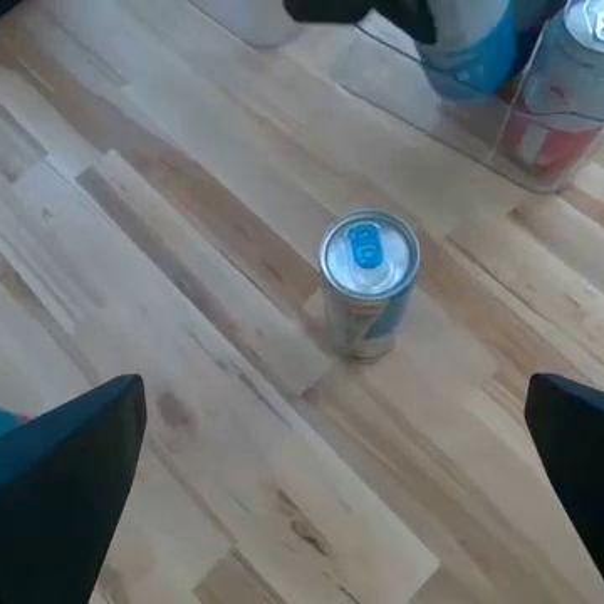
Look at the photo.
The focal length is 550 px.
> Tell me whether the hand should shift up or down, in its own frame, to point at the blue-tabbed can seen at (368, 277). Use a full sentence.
In the gripper frame, pointing straight at the blue-tabbed can seen at (368, 277) requires the gripper to move down.
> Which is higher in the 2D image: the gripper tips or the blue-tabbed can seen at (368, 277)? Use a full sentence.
The blue-tabbed can seen at (368, 277) is higher in the 2D image.
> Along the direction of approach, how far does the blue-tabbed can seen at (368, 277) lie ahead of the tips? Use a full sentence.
The forward distance from the fingertips along the approach axis to the blue-tabbed can seen at (368, 277) is 17.1 centimeters.
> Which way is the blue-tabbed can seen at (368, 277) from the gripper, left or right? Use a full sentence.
In this image, the blue-tabbed can seen at (368, 277) sits on the gripper's right.
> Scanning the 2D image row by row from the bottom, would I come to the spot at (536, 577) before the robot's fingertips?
Yes.
